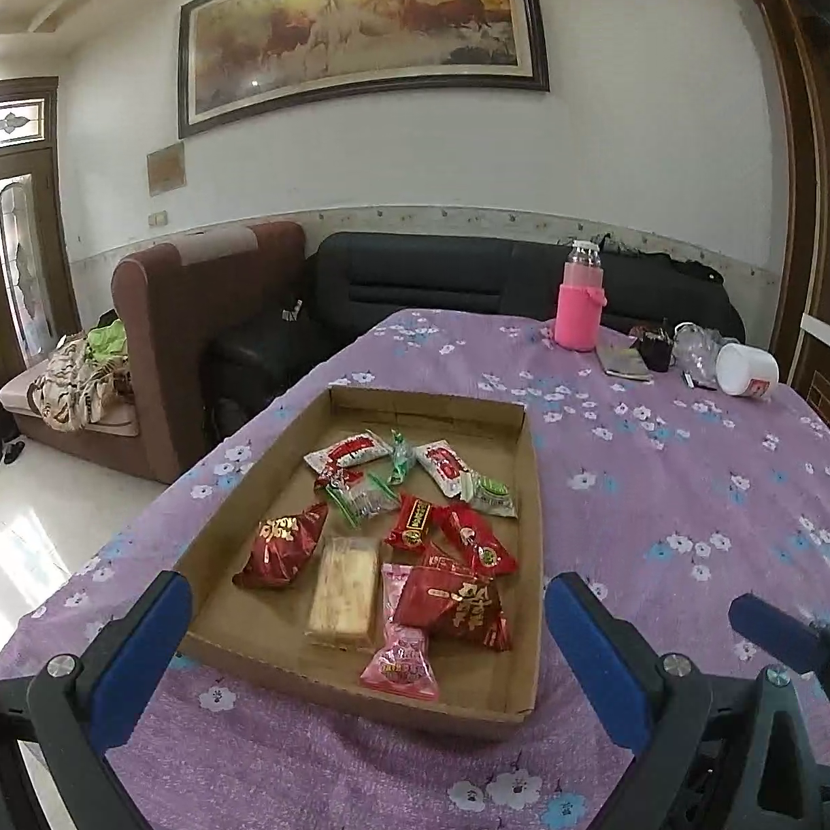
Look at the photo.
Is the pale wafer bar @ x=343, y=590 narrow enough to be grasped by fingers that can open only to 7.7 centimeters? Yes.
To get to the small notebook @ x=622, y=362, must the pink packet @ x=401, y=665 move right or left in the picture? Right.
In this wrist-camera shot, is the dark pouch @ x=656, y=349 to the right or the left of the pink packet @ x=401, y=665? Right.
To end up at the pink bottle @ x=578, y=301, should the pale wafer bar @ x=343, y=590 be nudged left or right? Right.
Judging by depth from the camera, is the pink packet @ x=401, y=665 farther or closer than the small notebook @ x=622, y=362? Closer.
